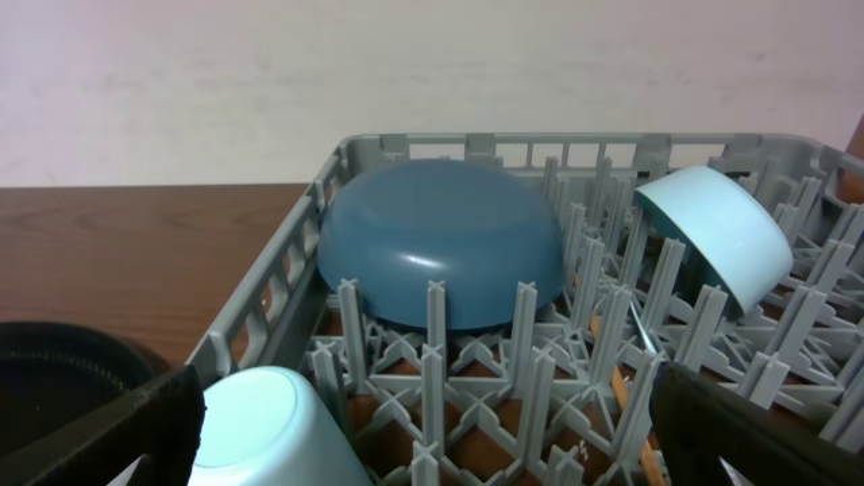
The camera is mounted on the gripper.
Along the direction of approach, how far does the white bowl @ (706,213) lie ahead of the tips?
About 7.9 in.
Does the white bowl @ (706,213) lie on the left-hand or right-hand side of the gripper?
It's right for the white bowl @ (706,213).
how far left-right is the grey rack @ (780,355) relative to the hand
Maybe 8.5 in to the right.
What is the lateral distance, with direction, from the gripper tips to the dark blue plate @ (434,220)?
0.1 in to the right, roughly.
What's the forward offset of the grey rack @ (780,355) from the fingertips along the tool axis?
Approx. 5.6 in.
Report the depth value at the dark blue plate @ (434,220).
Somewhere near 12.0 in.
